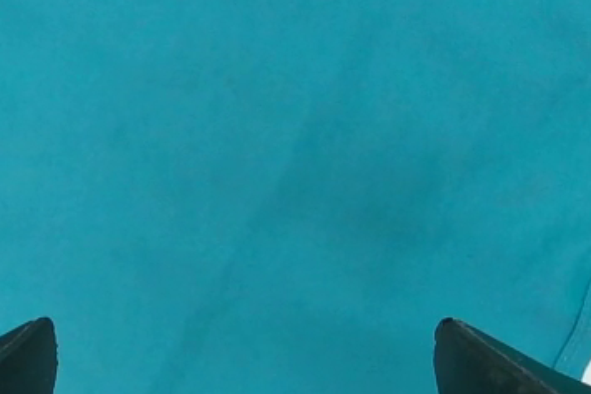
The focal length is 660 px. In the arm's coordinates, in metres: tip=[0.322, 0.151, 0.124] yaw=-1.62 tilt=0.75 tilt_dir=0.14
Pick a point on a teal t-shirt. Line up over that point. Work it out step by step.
Teal t-shirt: at (245, 113)
Where the gripper would land: (295, 262)
Error right in the image ~ -0.020 m
Error up in the image ~ 0.058 m
Image right, in the arm's axes = (cos(yaw), sin(yaw)) = (cos(-1.62), sin(-1.62)) = (-0.049, -0.999)
Image up, in the arm's axes = (-sin(yaw), cos(yaw)) = (0.999, -0.049)
Move = error right * image right + error up * image up = -0.020 * (-0.049, -0.999) + 0.058 * (0.999, -0.049) = (0.059, 0.017) m
Target = tip + move = (0.322, 0.151) + (0.059, 0.017) = (0.381, 0.168) m
Length of the move = sqrt(0.059**2 + 0.017**2) = 0.061 m
Lined up to begin with (within 0.02 m)? 0.061 >= 0.02, so no
